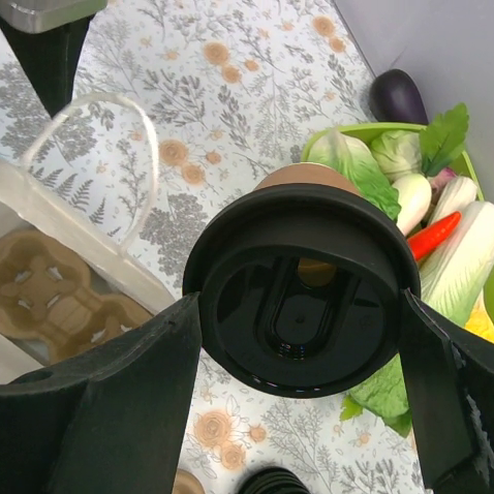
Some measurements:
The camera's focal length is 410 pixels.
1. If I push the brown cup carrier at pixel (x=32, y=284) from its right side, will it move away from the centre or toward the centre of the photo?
away from the centre
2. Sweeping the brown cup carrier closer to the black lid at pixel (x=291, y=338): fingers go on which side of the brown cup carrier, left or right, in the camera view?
left
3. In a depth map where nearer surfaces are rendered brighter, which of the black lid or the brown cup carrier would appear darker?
the brown cup carrier
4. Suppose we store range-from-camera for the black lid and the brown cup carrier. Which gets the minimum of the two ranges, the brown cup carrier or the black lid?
the black lid
